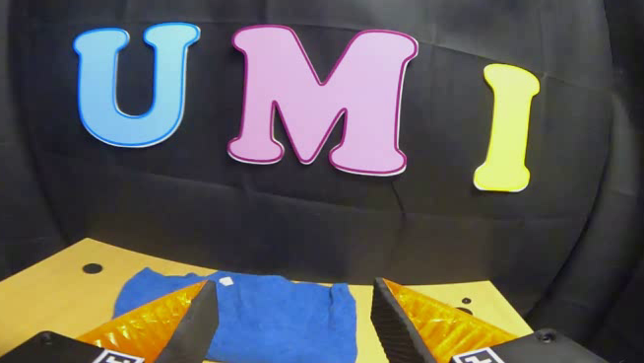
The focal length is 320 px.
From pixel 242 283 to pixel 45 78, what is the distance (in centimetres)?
78.4

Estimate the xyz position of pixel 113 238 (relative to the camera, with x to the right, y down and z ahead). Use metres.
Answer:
(-0.557, 0.192, 0.712)

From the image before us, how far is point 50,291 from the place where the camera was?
1.475 feet

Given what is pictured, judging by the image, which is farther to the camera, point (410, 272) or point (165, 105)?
point (410, 272)

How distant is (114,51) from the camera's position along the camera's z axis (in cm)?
54.3

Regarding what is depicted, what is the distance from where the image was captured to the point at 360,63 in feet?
1.83

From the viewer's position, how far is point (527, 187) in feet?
2.06

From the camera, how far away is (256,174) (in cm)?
63.4

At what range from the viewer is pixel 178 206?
66.7 centimetres

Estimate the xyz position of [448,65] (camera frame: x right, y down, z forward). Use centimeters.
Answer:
(26.5, -25.9, 56.9)

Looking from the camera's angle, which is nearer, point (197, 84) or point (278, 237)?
point (197, 84)

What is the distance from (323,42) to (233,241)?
52.2cm

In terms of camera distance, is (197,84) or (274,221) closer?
(197,84)

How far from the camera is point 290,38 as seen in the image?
1.805ft

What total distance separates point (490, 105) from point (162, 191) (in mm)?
756

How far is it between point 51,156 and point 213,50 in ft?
1.86

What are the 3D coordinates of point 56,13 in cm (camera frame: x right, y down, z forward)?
(-69.8, -48.8, 49.2)

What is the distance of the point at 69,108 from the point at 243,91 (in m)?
0.47

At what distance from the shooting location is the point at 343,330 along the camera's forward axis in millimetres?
531

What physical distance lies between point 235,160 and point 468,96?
505 mm

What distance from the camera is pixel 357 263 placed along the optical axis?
0.70 meters
